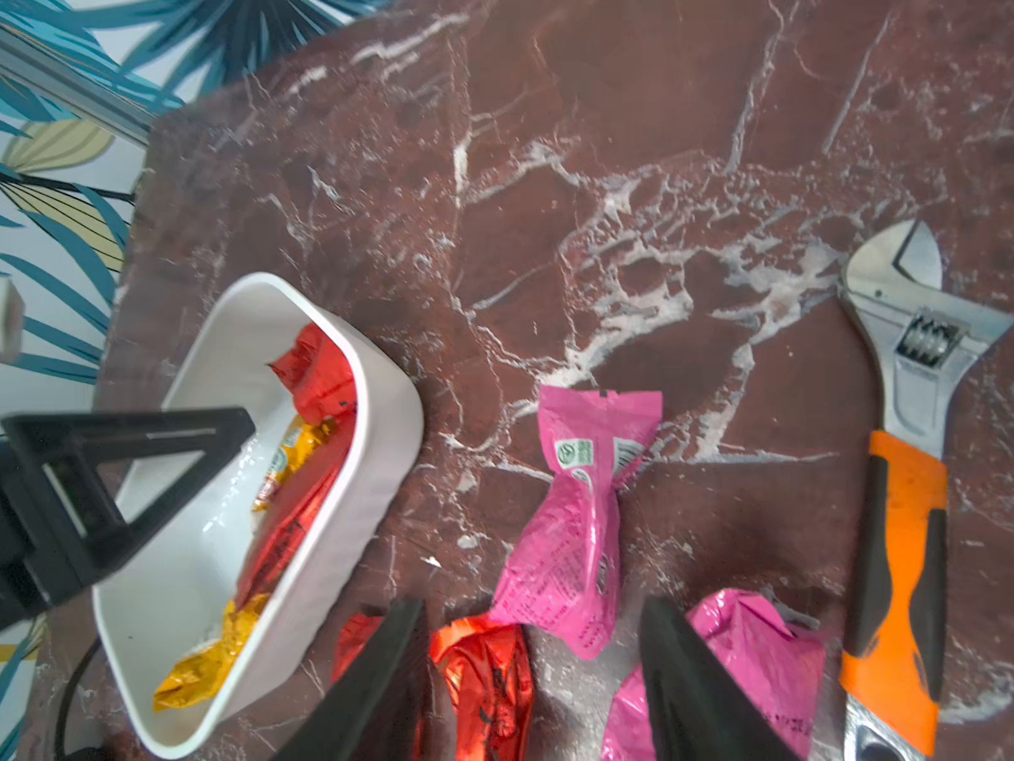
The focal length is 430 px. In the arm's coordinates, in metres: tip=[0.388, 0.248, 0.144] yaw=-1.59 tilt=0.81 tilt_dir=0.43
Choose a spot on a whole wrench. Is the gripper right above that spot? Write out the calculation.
Whole wrench: at (900, 528)
Going straight down, the gripper lands at: (640, 551)
Error right in the image ≈ 0.099 m
Error up in the image ≈ 0.015 m
Image right, in the arm's axes = (cos(yaw), sin(yaw)) = (cos(-1.59), sin(-1.59)) = (-0.019, -1.000)
Image up, in the arm's axes = (-sin(yaw), cos(yaw)) = (1.000, -0.019)
Move = error right × image right + error up × image up = 0.099 × (-0.019, -1.000) + 0.015 × (1.000, -0.019) = (0.013, -0.099) m
Target = tip + move = (0.388, 0.248) + (0.013, -0.099) = (0.401, 0.149) m
Distance to move = √(0.013² + (-0.099)²) = 0.100 m
Lined up (within 0.02 m)? 0.100 ≥ 0.02, so no
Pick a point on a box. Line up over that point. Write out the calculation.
Box: at (392, 422)
Going straight down, the gripper lands at: (640, 551)
Error right in the image ≈ -0.122 m
Error up in the image ≈ 0.059 m
Image right, in the arm's axes = (cos(yaw), sin(yaw)) = (cos(-1.59), sin(-1.59)) = (-0.019, -1.000)
Image up, in the arm's axes = (-sin(yaw), cos(yaw)) = (1.000, -0.019)
Move = error right × image right + error up × image up = -0.122 × (-0.019, -1.000) + 0.059 × (1.000, -0.019) = (0.061, 0.121) m
Target = tip + move = (0.388, 0.248) + (0.061, 0.121) = (0.449, 0.369) m
Distance to move = √(0.061² + 0.121²) = 0.136 m
Lined up to begin with (within 0.02 m)? 0.136 ≥ 0.02, so no
